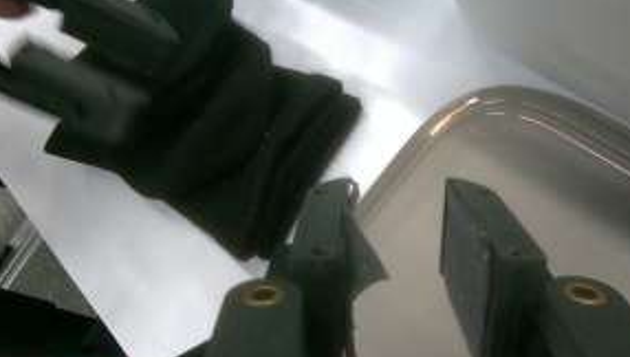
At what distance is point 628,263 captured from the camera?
12.5 cm

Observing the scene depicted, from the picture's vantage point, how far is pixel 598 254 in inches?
5.09

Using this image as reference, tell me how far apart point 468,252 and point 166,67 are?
0.492ft

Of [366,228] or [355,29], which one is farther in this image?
[355,29]

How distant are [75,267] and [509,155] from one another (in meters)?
0.198

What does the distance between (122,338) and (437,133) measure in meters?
0.153

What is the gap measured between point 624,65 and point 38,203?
26.4cm

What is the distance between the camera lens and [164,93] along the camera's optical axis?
200 mm

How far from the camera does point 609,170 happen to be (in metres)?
0.134

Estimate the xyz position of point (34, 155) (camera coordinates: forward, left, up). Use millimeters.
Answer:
(270, 151, 12)

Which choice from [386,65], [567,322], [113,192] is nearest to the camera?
[567,322]

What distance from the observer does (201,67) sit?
0.205m

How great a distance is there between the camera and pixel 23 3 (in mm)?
187

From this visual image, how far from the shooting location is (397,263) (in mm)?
157

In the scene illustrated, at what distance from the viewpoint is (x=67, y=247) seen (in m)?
0.237

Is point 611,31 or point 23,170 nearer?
point 611,31

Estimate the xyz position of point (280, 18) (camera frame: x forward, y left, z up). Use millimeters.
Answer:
(220, 15, 72)

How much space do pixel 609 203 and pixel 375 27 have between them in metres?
0.111

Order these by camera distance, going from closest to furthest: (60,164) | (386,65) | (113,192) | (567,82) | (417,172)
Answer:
1. (567,82)
2. (417,172)
3. (386,65)
4. (113,192)
5. (60,164)

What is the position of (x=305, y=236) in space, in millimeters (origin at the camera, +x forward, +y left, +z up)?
(81, 1, -10)

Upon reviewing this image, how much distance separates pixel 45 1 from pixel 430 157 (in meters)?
0.150

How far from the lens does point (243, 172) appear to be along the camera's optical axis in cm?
19.3
